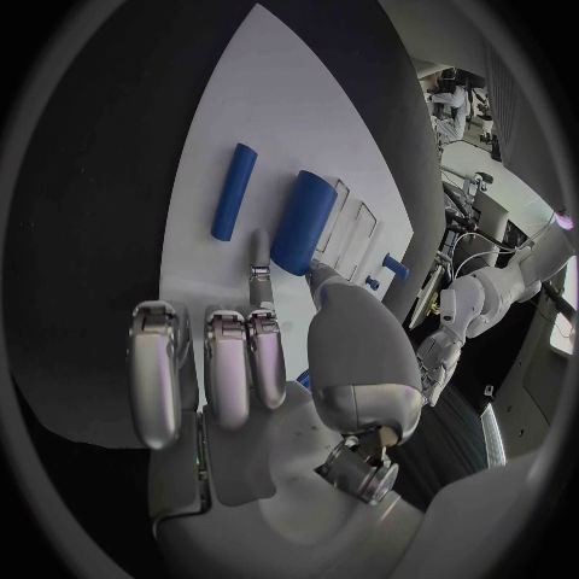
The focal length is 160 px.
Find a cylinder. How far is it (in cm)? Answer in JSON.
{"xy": [303, 221], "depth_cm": 11.1}
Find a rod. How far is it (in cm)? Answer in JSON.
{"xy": [233, 189], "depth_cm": 8.9}
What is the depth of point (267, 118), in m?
0.088
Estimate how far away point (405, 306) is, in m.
0.503
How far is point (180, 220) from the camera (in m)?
0.091
